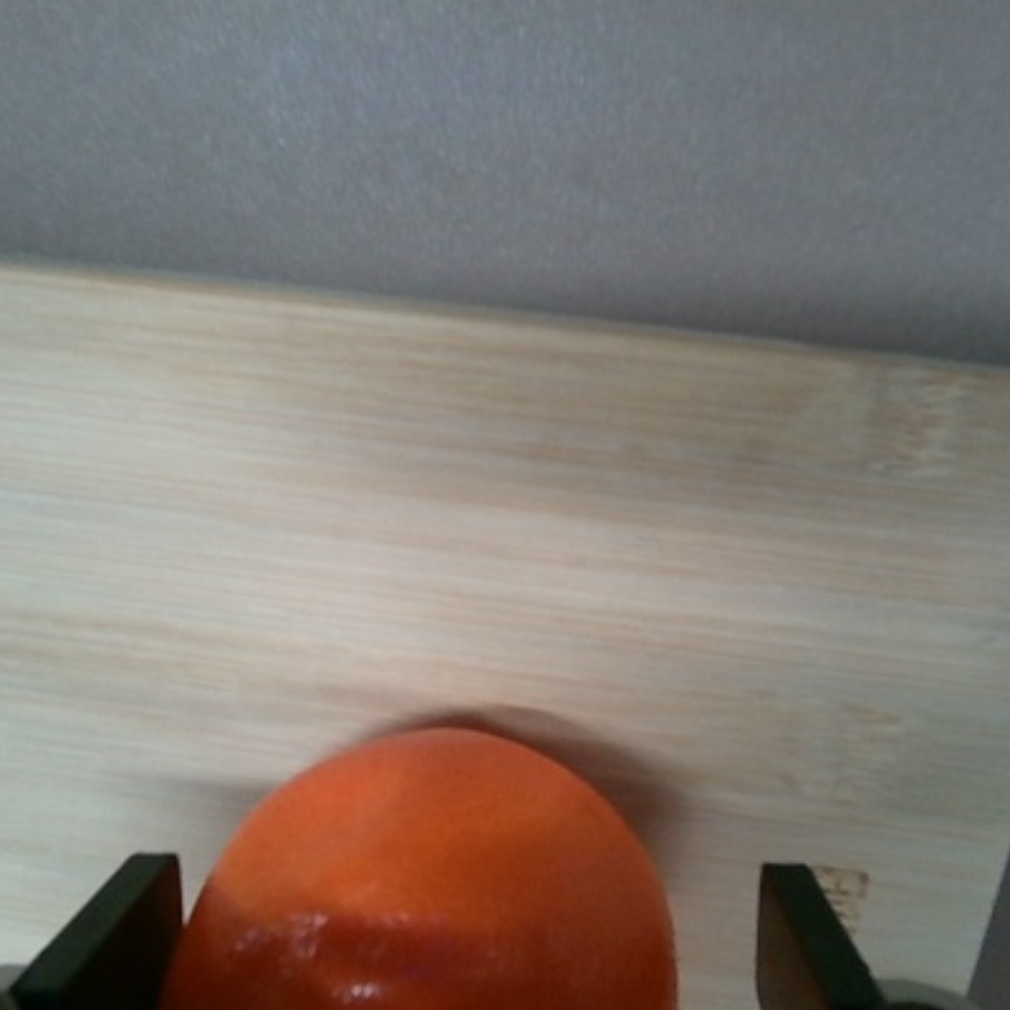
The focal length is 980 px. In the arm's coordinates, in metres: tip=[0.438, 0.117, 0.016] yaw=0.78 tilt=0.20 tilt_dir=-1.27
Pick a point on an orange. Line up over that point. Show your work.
Orange: at (420, 932)
Spot straight below the gripper: (471, 916)
Offset right in the picture ≈ 0.000 m
Offset up in the picture ≈ 0.023 m
Picture right, in the arm's axes = (cos(yaw), sin(yaw)) = (cos(0.78), sin(0.78)) = (0.711, 0.703)
Picture up, in the arm's axes = (-sin(yaw), cos(yaw)) = (-0.703, 0.711)
Move = offset right × picture right + offset up × picture up = 0.000 × (0.711, 0.703) + 0.023 × (-0.703, 0.711) = (-0.016, 0.016) m
Target = tip + move = (0.438, 0.117) + (-0.016, 0.016) = (0.422, 0.133) m
Distance to move = √((-0.016)² + 0.016²) = 0.023 m
Already lined up (within 0.02 m)? 0.023 ≥ 0.02, so no
